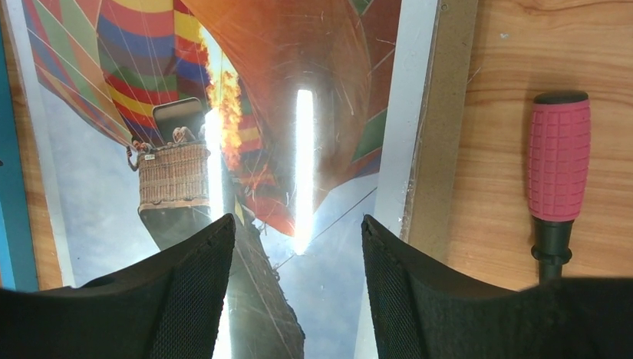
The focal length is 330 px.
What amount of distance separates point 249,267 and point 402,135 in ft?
0.446

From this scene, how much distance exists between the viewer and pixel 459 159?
16.8 centimetres

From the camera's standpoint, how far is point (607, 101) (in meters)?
0.142

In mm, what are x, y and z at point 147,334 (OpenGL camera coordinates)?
(-36, -33, -70)

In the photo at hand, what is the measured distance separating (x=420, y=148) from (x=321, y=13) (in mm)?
85

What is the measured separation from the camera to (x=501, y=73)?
0.151 metres

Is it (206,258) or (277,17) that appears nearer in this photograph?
(206,258)

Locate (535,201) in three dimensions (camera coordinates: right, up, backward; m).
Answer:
(0.097, -0.010, -0.146)

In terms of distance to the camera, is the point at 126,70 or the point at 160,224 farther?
the point at 160,224

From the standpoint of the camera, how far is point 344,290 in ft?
0.680

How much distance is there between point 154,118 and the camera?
8.71 inches

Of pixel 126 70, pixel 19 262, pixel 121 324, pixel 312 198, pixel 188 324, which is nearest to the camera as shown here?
pixel 121 324

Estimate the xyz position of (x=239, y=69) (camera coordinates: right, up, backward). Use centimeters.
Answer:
(-4.5, 6.4, -19.0)

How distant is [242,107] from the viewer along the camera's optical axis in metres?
0.197

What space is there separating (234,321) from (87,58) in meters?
0.217

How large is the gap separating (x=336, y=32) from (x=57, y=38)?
0.206m

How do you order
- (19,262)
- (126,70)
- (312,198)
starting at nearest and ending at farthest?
(312,198) → (126,70) → (19,262)

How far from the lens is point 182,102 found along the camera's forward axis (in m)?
0.211

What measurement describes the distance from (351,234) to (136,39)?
0.183 metres

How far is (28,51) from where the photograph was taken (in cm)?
24.3

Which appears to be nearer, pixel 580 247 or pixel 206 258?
pixel 206 258

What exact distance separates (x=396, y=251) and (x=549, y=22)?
0.406 ft

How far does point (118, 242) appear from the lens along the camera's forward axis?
269 mm
